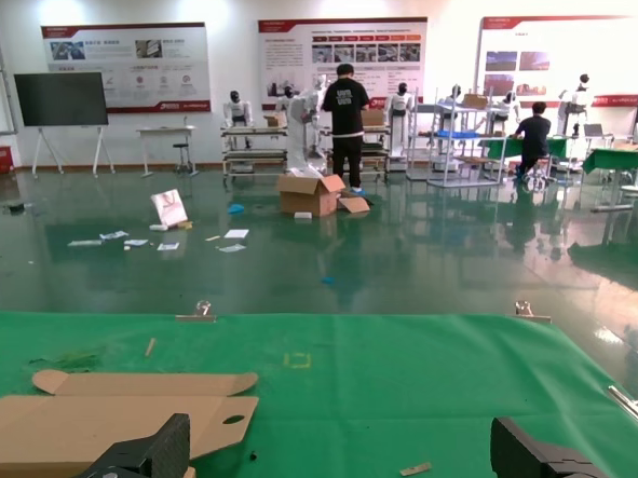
### I need to know: is the spot at [356, 306] over 20 ft from the camera?
No

### distance from camera to the spot at [284, 260]? Answer in a sentence.
The camera is separated from the spot at [284, 260] by 11.8 ft.

### How far back from the lens is the spot at [193, 403]? Answer in a sentence.
The image puts the spot at [193, 403] at a depth of 1.7 ft.

### If you measured from the camera, would the spot at [598, 95] or the spot at [609, 223] be closer? Answer in a sentence.
Looking at the spot at [598, 95] and the spot at [609, 223], the camera sits closer to the spot at [609, 223].

### If I'm looking through this camera, how far away is the spot at [65, 407]? Answer in a sentence.
The z-distance from the camera to the spot at [65, 407] is 1.7 ft.

